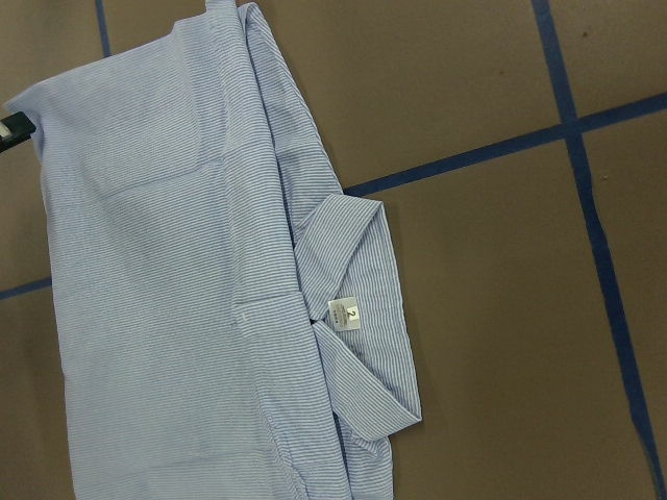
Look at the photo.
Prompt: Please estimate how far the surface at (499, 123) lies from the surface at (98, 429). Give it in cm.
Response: About 48.1 cm.

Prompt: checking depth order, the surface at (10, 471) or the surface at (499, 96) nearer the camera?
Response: The surface at (499, 96) is closest.

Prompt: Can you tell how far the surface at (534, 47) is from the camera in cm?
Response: I'd say 32.7 cm.

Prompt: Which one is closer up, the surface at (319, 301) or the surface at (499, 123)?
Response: The nearer one is the surface at (499, 123).

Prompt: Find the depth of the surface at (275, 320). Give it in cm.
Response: Looks like 39.3 cm.

